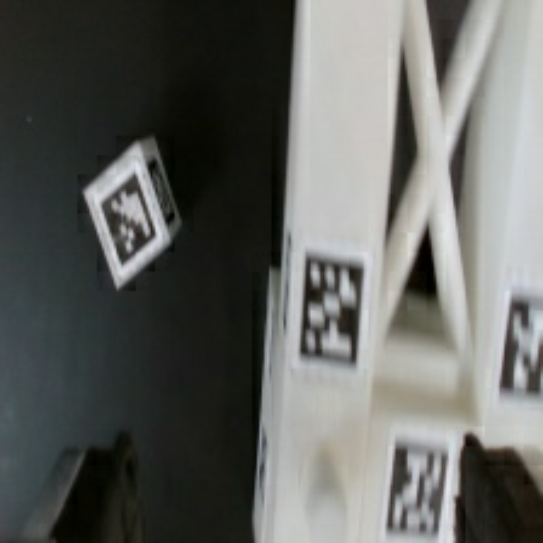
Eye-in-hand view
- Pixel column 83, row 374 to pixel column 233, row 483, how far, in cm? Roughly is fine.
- around 10 centimeters
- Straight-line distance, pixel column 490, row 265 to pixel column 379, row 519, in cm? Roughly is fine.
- around 6 centimeters
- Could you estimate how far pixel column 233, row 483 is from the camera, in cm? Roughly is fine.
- around 24 centimeters
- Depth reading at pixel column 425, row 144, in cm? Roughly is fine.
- around 13 centimeters
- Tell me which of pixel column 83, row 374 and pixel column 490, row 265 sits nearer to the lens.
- pixel column 490, row 265
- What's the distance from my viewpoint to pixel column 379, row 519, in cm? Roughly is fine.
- around 14 centimeters
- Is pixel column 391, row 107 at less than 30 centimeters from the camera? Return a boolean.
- true
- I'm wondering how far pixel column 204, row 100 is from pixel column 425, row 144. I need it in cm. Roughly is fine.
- around 12 centimeters
